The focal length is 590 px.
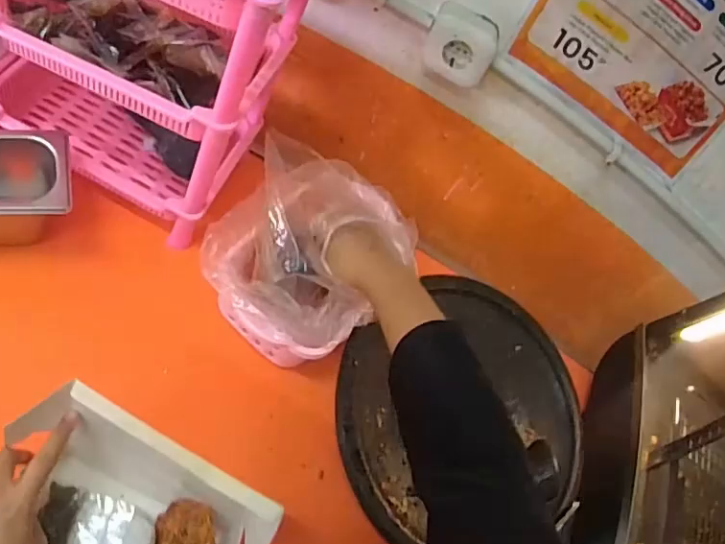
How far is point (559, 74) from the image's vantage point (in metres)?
0.697

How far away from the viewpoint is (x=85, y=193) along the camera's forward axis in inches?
23.99

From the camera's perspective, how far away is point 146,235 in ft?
2.048

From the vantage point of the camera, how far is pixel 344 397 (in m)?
0.589

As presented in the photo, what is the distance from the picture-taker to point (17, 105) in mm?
632

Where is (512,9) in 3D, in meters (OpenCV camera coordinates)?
(0.208, -0.302, 0.662)

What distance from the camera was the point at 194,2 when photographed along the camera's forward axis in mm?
434

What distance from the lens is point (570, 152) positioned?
759mm

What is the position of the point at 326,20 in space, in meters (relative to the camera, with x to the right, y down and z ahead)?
(-0.029, -0.327, 0.734)

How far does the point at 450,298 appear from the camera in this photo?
0.715 meters

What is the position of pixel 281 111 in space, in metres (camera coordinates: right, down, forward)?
(-0.120, -0.249, 0.895)

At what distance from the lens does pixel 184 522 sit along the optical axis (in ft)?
1.455
